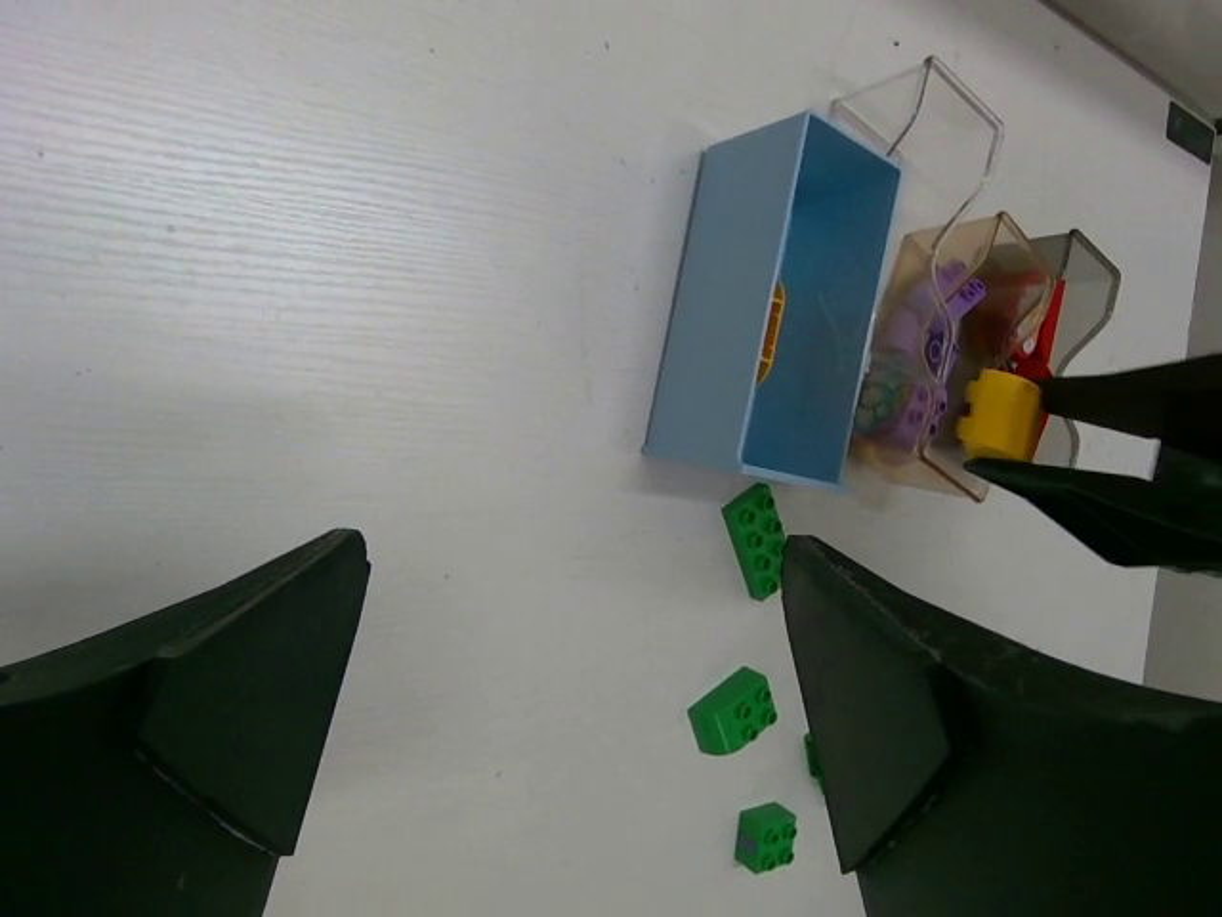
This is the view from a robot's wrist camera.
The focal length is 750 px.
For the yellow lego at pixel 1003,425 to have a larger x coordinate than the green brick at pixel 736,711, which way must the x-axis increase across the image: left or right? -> right
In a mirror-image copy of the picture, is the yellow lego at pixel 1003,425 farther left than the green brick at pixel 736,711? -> yes
